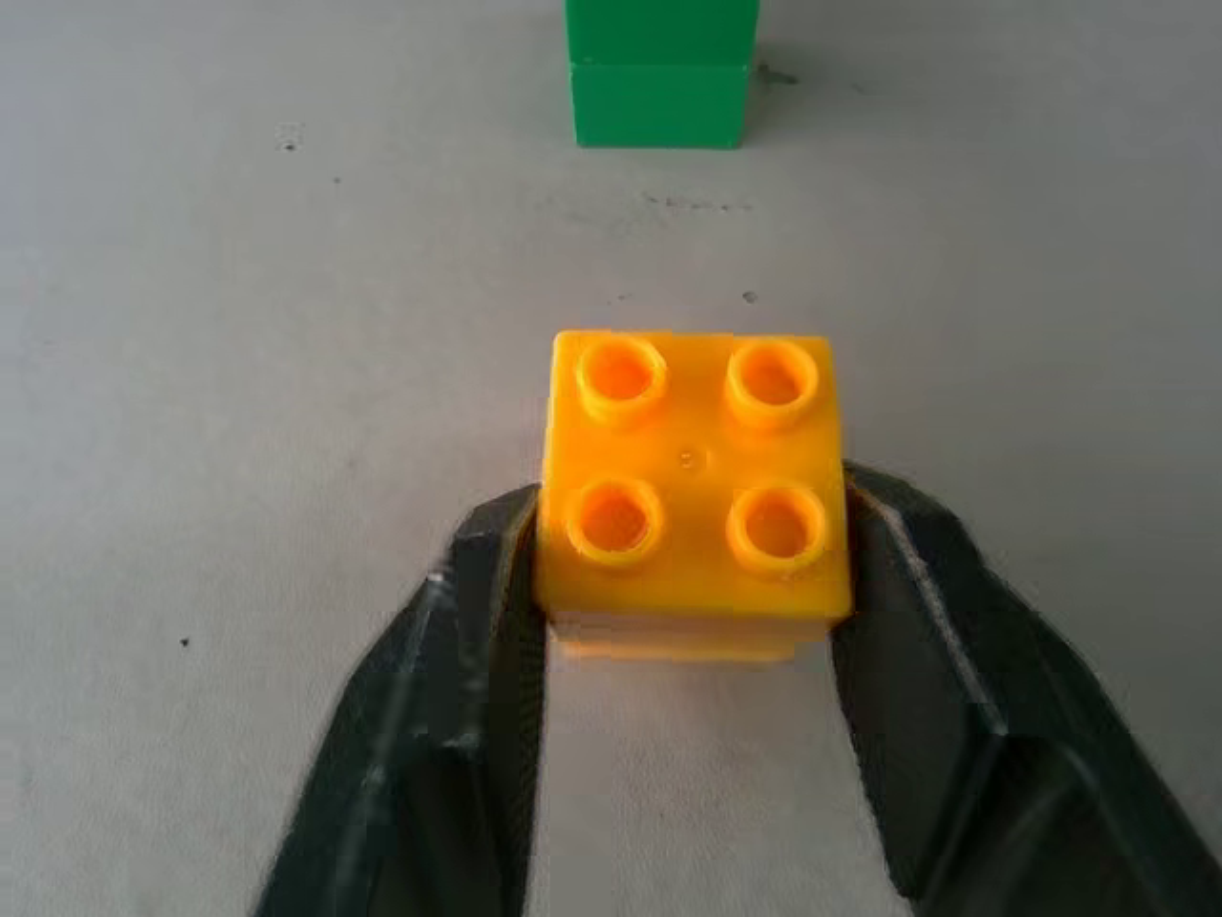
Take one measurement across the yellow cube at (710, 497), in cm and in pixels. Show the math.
Actual span: about 3.4 cm
Edges: (541, 492), (844, 501)
Span in pixels = sqrt((844 - 541)^2 + (501 - 492)^2) = 303 px
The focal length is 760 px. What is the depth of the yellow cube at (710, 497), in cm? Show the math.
Distance from the camera = focal length * actual span / span in pixels = 760 * 3.4 / 303 = 8.5 cm
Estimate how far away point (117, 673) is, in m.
0.117
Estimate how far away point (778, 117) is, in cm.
15.9
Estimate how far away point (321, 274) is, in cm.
14.7
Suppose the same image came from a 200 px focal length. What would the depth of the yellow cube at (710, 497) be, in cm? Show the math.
Distance from the camera = focal length * actual span / span in pixels = 200 * 3.4 / 303 = 2.2 cm
